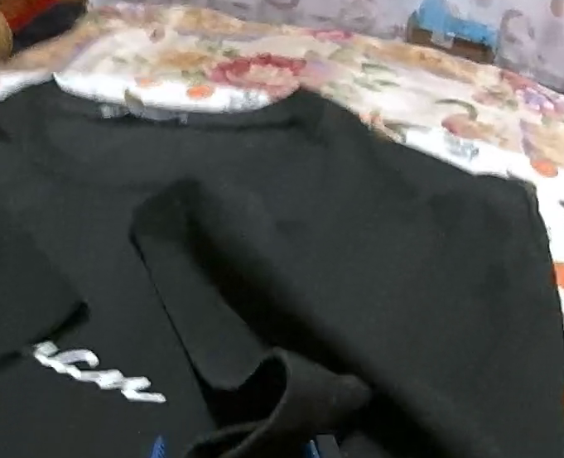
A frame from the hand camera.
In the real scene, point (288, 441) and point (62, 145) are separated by 221 mm, point to point.
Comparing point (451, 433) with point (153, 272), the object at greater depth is point (153, 272).
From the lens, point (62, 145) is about 266 mm away.
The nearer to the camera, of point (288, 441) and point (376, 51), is point (288, 441).
